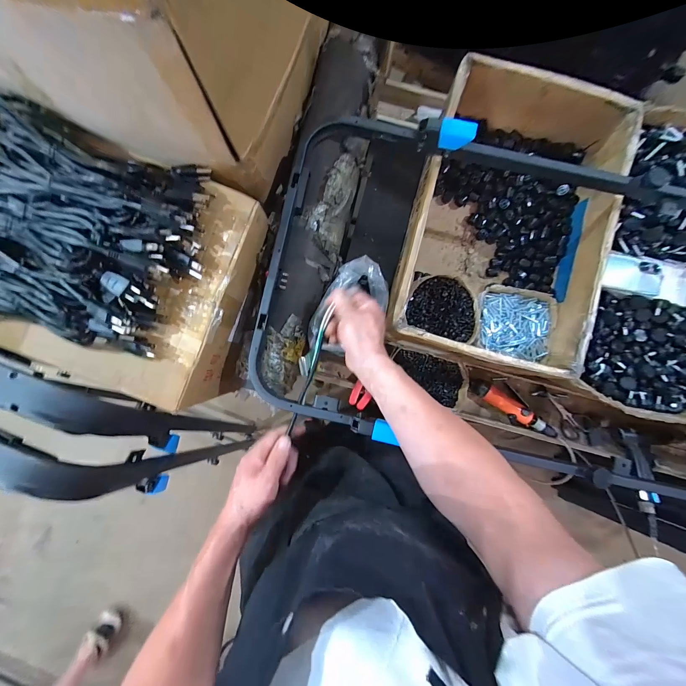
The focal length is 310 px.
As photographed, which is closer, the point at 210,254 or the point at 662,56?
the point at 210,254

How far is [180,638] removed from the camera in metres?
0.352

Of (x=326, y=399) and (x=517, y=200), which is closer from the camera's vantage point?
(x=326, y=399)

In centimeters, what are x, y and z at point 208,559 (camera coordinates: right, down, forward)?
(-17.0, 27.2, 39.3)

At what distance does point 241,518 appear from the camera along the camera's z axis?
0.417 meters

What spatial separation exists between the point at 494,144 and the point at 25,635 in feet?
8.360

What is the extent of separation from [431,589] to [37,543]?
196.8 centimetres

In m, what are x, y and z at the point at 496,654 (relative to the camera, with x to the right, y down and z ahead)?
(0.098, 0.200, 0.200)

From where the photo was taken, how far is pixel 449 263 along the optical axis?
0.739m

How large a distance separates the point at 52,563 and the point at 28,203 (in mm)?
1789

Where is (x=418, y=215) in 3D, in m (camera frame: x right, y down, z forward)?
(0.134, -0.227, 0.558)

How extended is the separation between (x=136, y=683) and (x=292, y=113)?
0.792 metres

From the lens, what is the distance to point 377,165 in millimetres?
728

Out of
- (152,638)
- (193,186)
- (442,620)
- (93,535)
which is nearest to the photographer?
(442,620)

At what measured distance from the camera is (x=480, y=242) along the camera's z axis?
29.09 inches

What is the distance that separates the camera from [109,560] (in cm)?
143.5

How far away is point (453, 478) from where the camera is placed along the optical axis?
345 mm

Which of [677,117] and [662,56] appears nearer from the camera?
[677,117]

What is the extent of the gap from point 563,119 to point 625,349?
498 millimetres

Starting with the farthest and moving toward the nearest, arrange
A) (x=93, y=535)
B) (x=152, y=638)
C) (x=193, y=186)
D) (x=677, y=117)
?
(x=93, y=535)
(x=677, y=117)
(x=193, y=186)
(x=152, y=638)

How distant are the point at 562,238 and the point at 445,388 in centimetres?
42.1

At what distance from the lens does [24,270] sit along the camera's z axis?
42.2cm

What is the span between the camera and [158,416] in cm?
51.3
